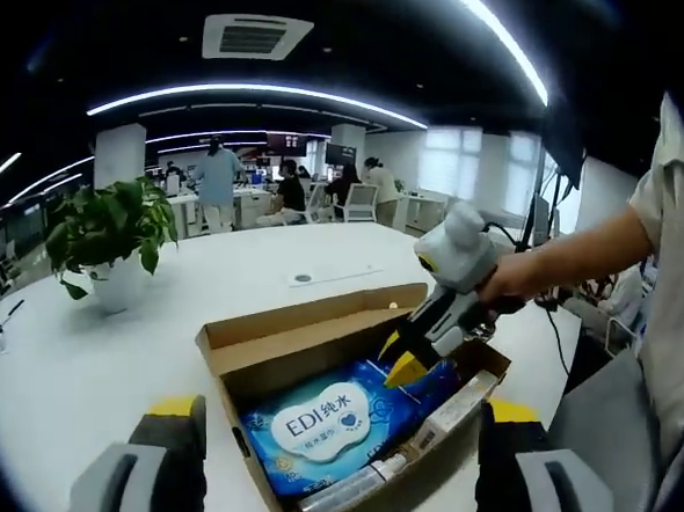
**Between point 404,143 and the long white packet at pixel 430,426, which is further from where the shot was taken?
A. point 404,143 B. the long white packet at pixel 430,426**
A. point 404,143

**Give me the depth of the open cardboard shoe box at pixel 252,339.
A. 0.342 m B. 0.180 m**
A. 0.342 m

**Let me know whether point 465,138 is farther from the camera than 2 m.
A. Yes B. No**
A. Yes

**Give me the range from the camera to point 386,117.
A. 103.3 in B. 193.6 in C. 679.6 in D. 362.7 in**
B. 193.6 in

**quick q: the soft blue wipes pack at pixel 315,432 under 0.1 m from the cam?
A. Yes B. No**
B. No

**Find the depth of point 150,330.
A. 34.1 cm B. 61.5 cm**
A. 34.1 cm

